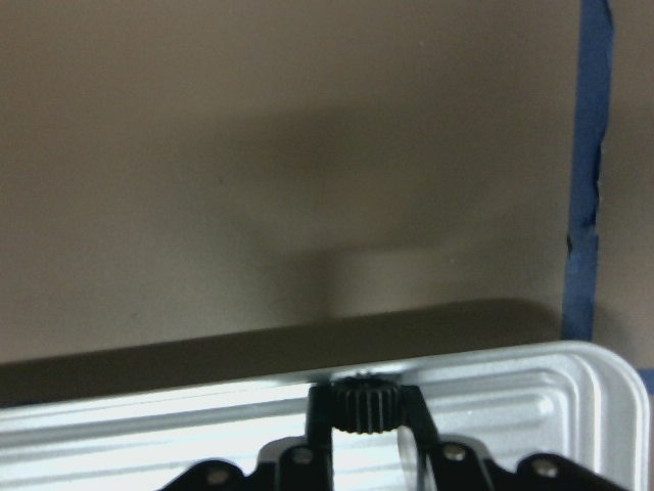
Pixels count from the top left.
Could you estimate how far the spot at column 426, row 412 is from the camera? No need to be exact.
about 14 centimetres
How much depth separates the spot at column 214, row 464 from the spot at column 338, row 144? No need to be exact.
about 4 centimetres
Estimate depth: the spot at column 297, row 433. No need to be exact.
about 16 centimetres
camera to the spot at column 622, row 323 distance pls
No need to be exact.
about 16 centimetres
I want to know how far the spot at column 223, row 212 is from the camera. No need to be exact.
about 15 centimetres
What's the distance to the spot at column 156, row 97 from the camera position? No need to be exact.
about 14 centimetres
